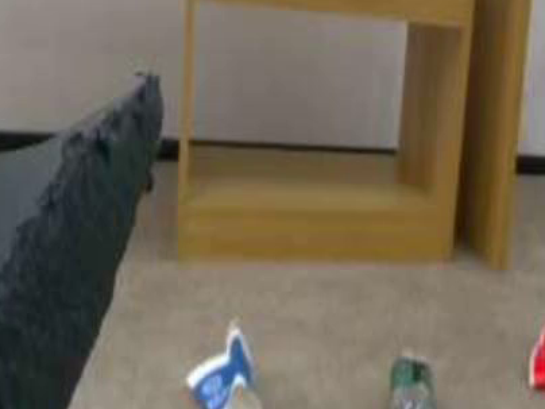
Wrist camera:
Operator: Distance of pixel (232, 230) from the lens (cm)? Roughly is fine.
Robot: approximately 129 centimeters
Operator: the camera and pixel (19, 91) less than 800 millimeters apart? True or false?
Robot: false
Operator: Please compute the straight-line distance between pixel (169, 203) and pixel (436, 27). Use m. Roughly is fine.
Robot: approximately 0.68 meters
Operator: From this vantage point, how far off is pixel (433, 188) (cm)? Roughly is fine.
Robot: approximately 137 centimeters
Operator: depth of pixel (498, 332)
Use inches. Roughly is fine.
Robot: approximately 44 inches
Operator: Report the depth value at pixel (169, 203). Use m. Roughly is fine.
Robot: approximately 1.55 meters
